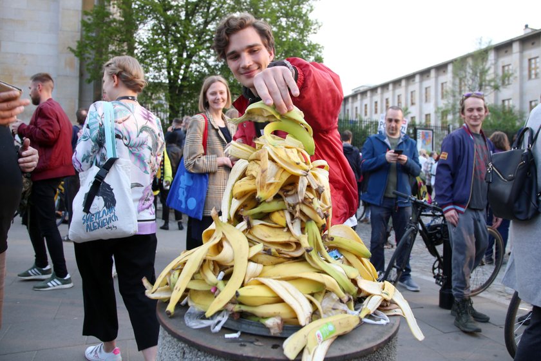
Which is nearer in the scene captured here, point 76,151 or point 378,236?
point 76,151

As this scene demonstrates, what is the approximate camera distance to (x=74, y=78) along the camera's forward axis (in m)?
13.8

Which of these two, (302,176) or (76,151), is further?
(76,151)

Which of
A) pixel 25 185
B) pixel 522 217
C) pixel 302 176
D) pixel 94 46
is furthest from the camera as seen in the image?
pixel 94 46

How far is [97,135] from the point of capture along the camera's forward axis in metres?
2.49

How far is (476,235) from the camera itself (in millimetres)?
3912

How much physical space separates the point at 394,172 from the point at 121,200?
3.48 meters

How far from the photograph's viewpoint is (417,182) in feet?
23.6

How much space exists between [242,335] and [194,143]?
9.09ft

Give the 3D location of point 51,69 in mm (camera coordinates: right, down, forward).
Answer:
(-7370, -3745, 13453)

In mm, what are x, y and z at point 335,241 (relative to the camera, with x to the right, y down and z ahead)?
(255, 240, 1573)

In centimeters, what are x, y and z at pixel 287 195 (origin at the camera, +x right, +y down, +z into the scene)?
(6, 5, 146)

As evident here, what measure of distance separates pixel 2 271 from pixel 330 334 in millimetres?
2421

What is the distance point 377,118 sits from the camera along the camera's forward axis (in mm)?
53656

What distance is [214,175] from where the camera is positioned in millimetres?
3824

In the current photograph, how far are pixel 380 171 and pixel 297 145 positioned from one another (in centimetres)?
363

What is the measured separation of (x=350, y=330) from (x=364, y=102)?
196 ft

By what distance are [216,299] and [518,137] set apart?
2075 millimetres

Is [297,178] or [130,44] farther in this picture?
[130,44]

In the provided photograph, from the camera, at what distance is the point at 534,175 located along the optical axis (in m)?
2.22

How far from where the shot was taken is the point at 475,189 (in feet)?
12.5

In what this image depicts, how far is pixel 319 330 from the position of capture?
1174mm

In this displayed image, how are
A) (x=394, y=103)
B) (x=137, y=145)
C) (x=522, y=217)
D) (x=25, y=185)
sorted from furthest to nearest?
(x=394, y=103) > (x=25, y=185) > (x=137, y=145) > (x=522, y=217)
